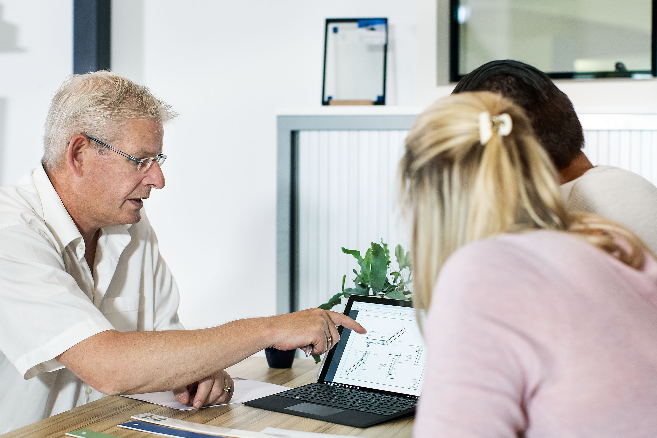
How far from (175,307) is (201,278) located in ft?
4.30

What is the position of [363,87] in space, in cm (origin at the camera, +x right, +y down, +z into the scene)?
(14, -53, 285)

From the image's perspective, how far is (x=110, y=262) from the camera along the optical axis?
173 cm

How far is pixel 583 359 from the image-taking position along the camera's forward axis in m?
0.66

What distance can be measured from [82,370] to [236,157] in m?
1.98

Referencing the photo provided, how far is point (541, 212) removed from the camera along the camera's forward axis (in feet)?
2.64

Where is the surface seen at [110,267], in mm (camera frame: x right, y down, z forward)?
(-537, 120, 1726)

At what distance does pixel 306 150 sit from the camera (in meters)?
2.70

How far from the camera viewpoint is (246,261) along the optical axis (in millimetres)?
3153

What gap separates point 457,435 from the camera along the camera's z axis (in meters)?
0.65

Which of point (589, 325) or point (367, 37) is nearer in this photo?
point (589, 325)

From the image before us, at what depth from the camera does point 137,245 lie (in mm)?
1833

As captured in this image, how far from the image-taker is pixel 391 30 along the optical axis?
9.55 ft

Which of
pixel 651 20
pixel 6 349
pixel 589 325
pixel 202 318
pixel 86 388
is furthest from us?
pixel 202 318

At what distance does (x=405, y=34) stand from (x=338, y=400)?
1928 millimetres

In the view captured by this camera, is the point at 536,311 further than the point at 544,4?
No

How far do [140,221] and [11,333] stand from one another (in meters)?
0.59

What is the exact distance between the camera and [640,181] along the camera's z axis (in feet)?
3.75

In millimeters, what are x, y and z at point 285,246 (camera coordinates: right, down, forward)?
(-166, 108, 2691)

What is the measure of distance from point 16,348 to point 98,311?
182 mm

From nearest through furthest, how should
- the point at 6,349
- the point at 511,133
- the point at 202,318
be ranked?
the point at 511,133, the point at 6,349, the point at 202,318

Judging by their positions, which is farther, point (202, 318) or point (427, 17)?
point (202, 318)

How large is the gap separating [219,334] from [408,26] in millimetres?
1971
